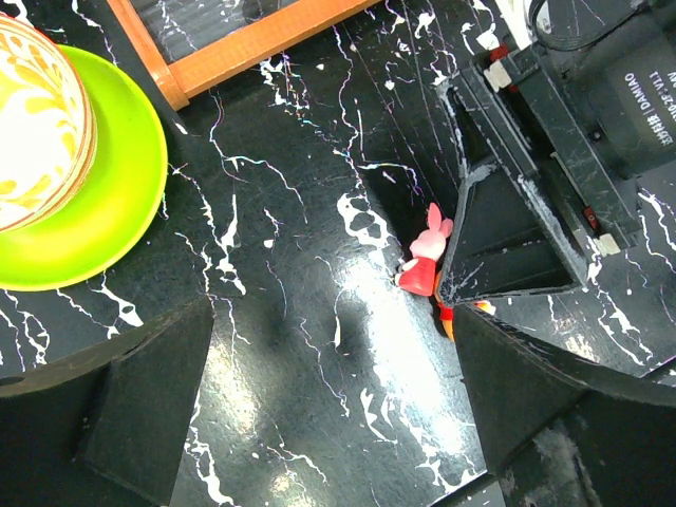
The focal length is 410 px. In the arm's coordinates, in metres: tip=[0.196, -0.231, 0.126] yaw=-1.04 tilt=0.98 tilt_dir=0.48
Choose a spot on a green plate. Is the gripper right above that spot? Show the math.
Green plate: pixel (69, 247)
Spot straight below the gripper: (321, 307)
Offset right in the picture ≈ -0.156 m
Offset up in the picture ≈ 0.035 m
Picture right, in the arm's axes = (cos(yaw), sin(yaw)) = (cos(-1.04), sin(-1.04)) = (0.506, -0.862)
Picture up, in the arm's axes = (-sin(yaw), cos(yaw)) = (0.862, 0.506)
Move = offset right * picture right + offset up * picture up = -0.156 * (0.506, -0.862) + 0.035 * (0.862, 0.506) = (-0.049, 0.152) m
Goal = tip + move = (0.196, -0.231) + (-0.049, 0.152) = (0.147, -0.079) m
Distance to move = sqrt((-0.049)^2 + 0.152^2) = 0.160 m
Lined up (within 0.02 m)? 0.160 >= 0.02, so no
